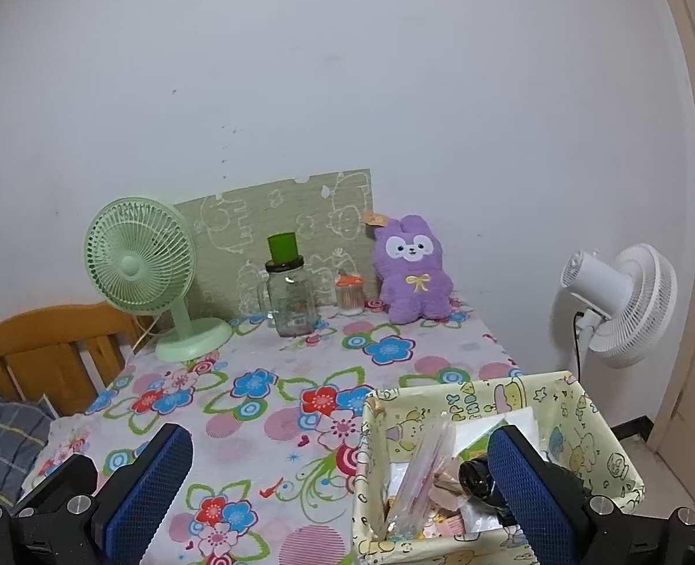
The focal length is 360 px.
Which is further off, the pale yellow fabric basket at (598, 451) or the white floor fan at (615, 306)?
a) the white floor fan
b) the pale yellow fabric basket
a) the white floor fan

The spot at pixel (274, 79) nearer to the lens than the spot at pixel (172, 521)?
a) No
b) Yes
a) No

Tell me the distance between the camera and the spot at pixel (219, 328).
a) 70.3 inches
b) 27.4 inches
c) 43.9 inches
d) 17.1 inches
b) 27.4 inches

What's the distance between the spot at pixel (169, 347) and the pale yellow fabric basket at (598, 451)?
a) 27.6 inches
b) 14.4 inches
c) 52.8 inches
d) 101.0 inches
a) 27.6 inches

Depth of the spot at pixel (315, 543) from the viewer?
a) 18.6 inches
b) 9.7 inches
b) 9.7 inches

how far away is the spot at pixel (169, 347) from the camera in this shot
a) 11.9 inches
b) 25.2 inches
b) 25.2 inches

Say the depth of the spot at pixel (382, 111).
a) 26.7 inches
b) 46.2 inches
a) 26.7 inches

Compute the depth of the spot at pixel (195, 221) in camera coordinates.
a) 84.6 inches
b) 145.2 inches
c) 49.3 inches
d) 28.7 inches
d) 28.7 inches

